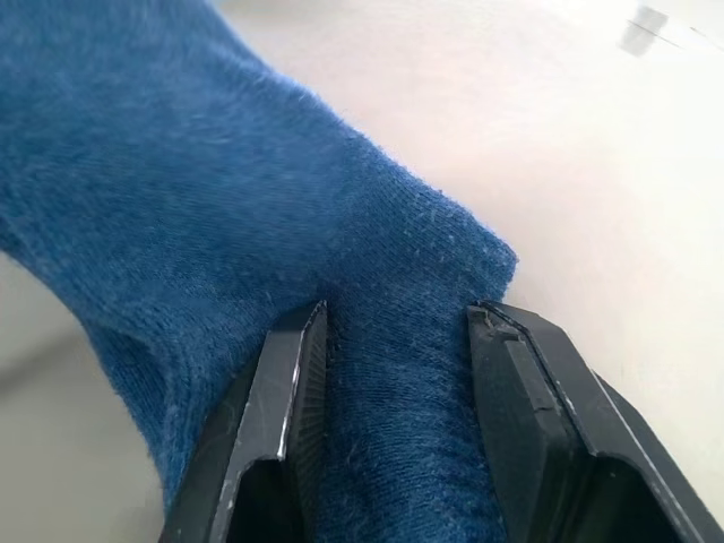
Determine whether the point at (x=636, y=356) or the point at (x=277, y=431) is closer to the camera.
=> the point at (x=277, y=431)
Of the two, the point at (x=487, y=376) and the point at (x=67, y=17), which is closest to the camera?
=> the point at (x=487, y=376)
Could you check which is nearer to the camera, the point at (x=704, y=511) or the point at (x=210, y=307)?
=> the point at (x=704, y=511)
